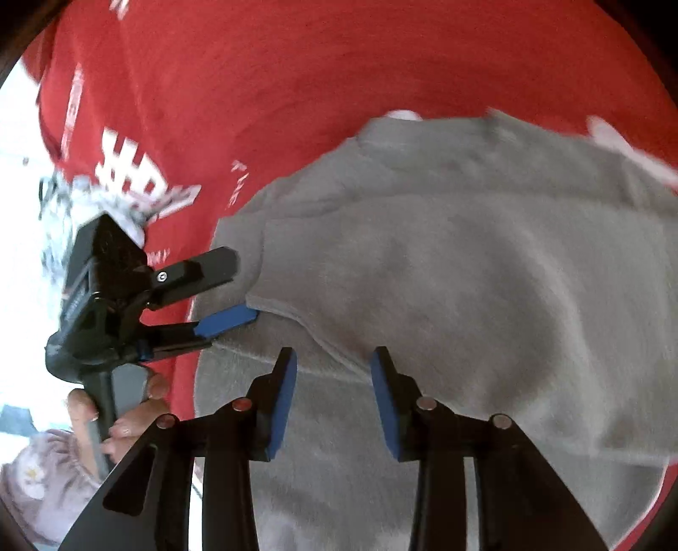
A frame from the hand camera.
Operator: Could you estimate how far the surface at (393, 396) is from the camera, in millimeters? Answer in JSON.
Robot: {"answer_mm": 86}
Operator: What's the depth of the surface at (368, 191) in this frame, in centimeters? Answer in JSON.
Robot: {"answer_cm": 19.0}
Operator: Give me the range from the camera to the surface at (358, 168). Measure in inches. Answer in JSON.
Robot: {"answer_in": 7.6}
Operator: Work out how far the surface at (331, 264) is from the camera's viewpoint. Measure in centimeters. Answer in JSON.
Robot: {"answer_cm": 17.8}
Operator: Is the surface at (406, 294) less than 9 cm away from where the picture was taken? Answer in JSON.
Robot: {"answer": false}
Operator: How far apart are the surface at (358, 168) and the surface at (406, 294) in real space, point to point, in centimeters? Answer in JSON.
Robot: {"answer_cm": 11.1}
